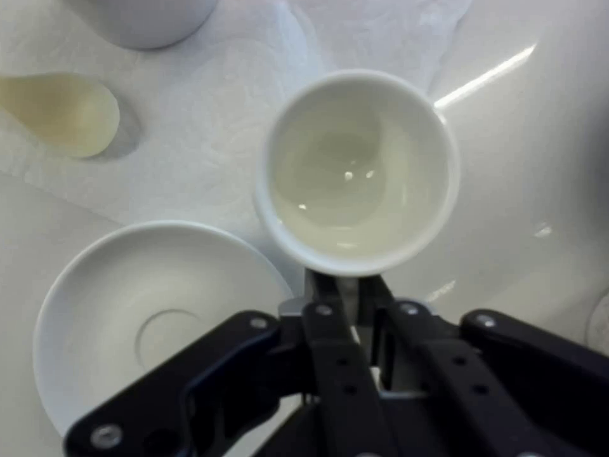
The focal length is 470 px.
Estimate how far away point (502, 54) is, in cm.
21.6
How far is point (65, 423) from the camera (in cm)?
21.0
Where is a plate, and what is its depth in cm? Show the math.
Pixel: (169, 275)
Endpoints: (33, 364), (245, 243)
Size in the image = sqrt((245 - 33)**2 + (364 - 243)**2) = 244 px
Physical size ~ 10.8 cm
Distance from the camera = focal length * physical size / size in the image = 470 * 10.8 / 244 = 20.8 cm
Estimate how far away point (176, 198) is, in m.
0.221
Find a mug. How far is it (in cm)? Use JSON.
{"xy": [141, 24], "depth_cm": 19.8}
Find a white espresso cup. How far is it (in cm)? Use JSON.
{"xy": [358, 178], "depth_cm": 18.7}
